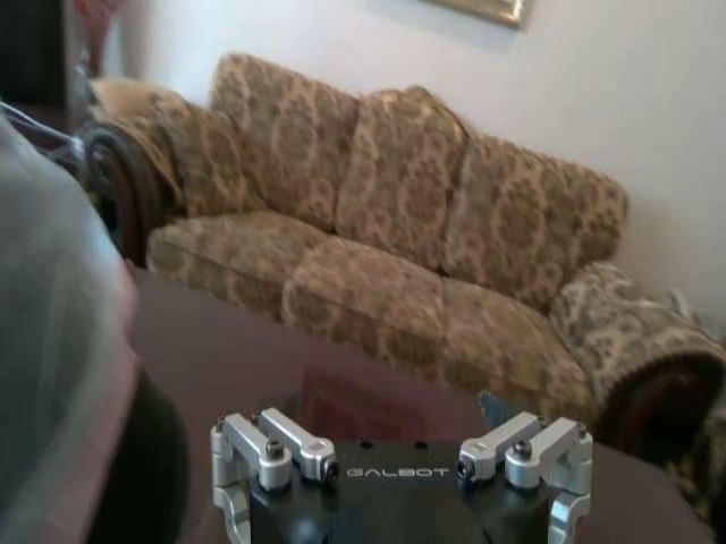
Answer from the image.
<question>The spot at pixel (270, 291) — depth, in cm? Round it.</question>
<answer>131 cm, roughly.</answer>
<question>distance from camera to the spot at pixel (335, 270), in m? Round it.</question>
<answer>I'd estimate 1.41 m.</answer>
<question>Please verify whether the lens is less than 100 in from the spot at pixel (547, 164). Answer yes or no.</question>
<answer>yes</answer>
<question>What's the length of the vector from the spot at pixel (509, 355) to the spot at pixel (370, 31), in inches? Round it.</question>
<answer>That's roughly 58 in.</answer>
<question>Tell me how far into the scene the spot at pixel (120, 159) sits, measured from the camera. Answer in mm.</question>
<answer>It's roughly 1358 mm from the lens.</answer>
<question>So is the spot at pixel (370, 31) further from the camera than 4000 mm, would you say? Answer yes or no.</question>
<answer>no</answer>
